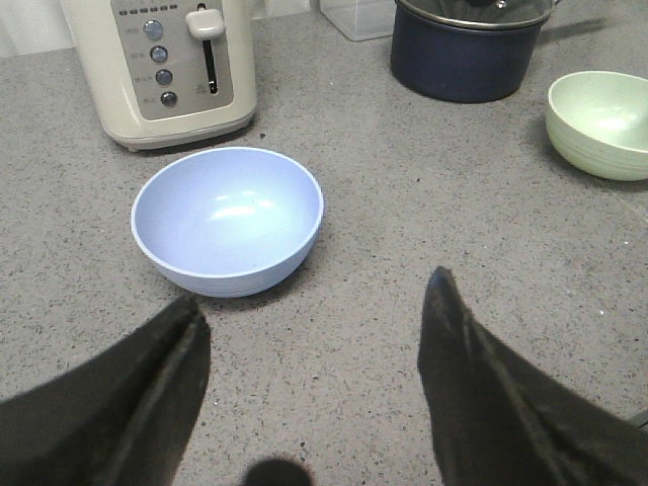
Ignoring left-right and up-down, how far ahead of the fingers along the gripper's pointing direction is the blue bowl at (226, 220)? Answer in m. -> Roughly 0.281m ahead of the tips.
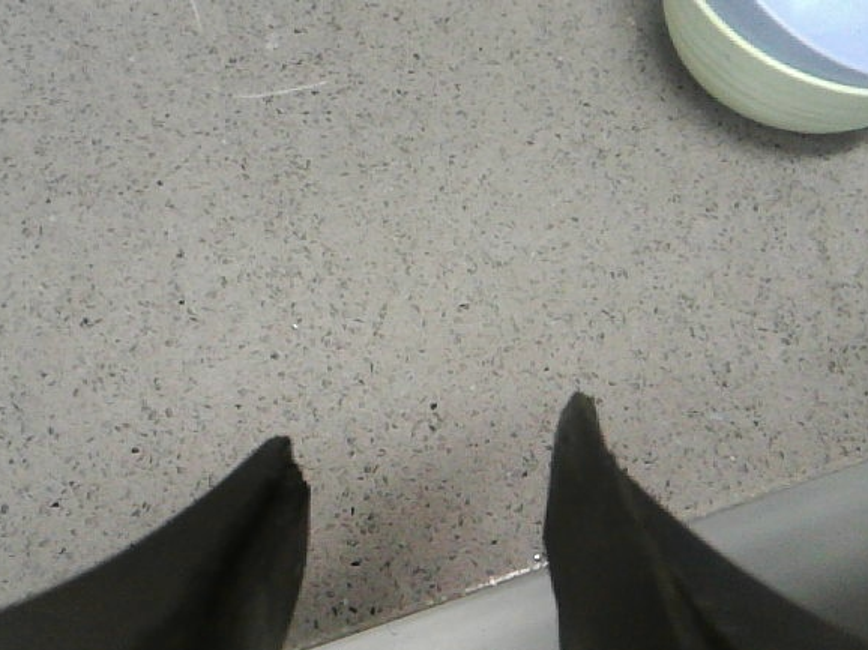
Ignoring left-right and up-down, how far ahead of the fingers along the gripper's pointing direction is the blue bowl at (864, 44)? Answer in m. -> Roughly 0.256m ahead of the tips.
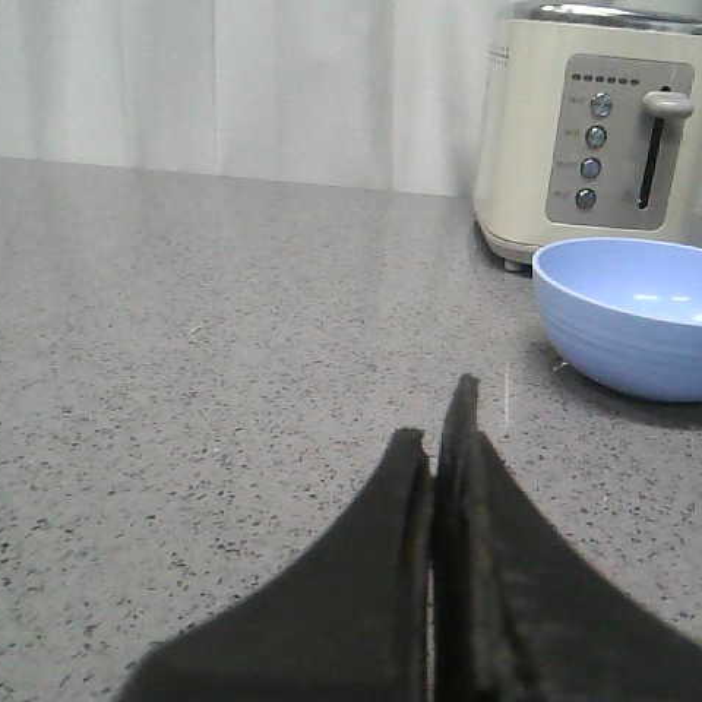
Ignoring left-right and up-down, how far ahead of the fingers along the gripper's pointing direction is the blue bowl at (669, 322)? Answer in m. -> Roughly 0.185m ahead of the tips.
